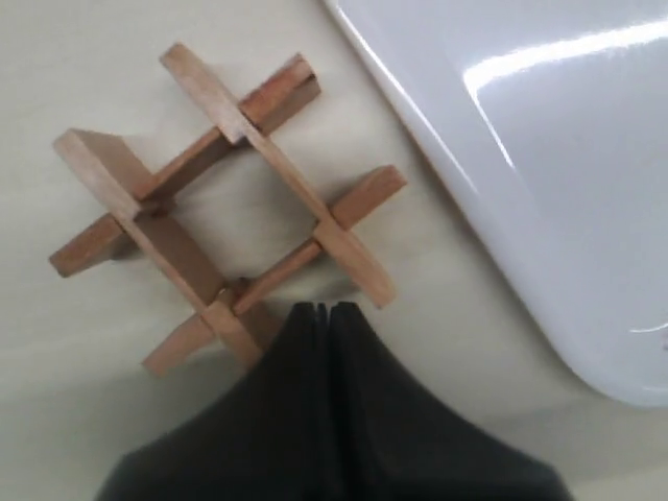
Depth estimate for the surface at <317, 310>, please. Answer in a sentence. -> It's about 111 millimeters away.
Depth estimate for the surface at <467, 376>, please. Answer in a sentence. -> It's about 141 millimeters away.
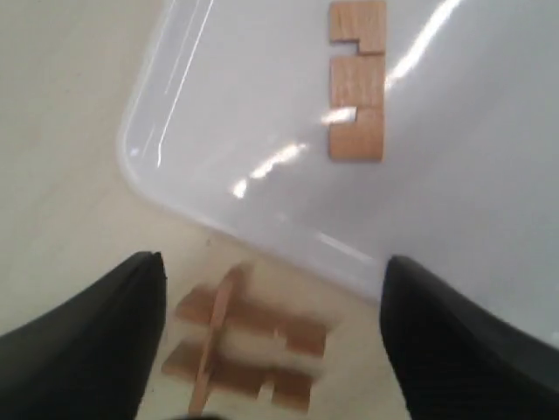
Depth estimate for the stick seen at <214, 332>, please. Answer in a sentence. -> It's about 212 millimeters away.
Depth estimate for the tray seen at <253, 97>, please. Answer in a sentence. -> It's about 211 millimeters away.
